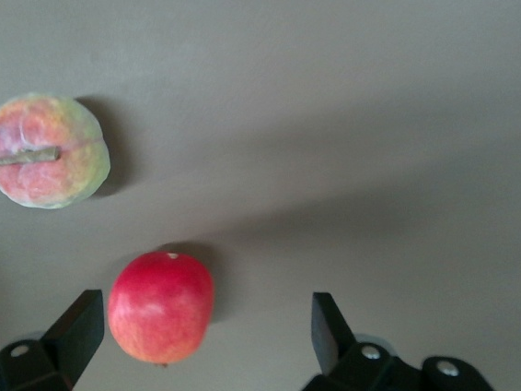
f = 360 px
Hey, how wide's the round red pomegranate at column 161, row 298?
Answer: 7 centimeters
